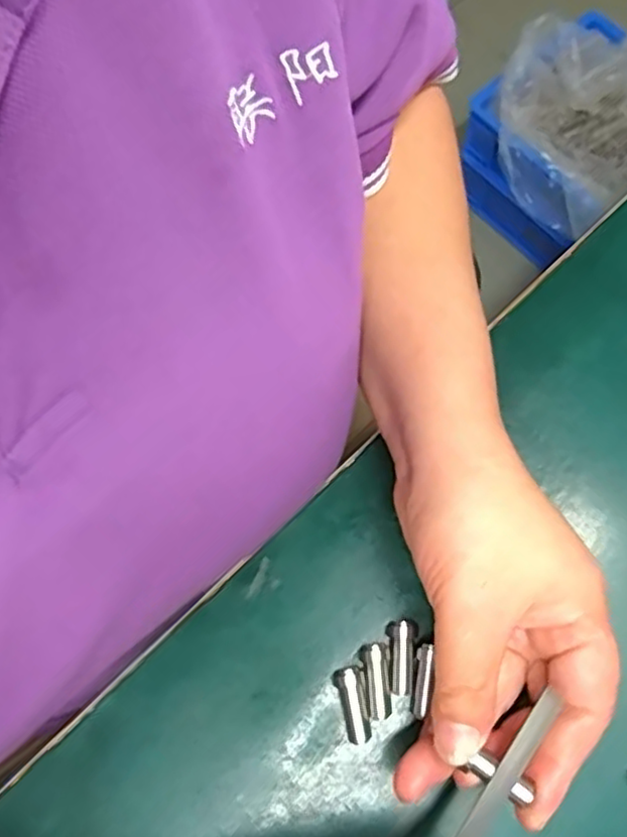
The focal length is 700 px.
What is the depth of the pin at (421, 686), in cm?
26.4
